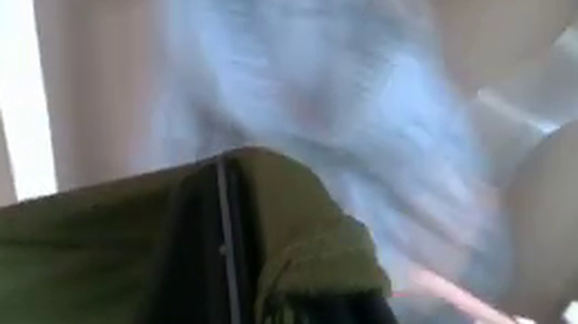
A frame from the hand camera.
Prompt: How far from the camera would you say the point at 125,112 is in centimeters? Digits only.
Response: 79.0

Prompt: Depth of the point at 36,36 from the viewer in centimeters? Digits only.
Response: 69.9

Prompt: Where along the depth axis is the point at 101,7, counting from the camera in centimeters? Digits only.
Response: 70.4

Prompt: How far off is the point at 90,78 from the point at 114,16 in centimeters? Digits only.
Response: 7.5

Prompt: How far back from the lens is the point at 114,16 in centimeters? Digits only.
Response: 72.5

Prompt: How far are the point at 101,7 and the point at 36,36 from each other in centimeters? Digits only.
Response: 7.0

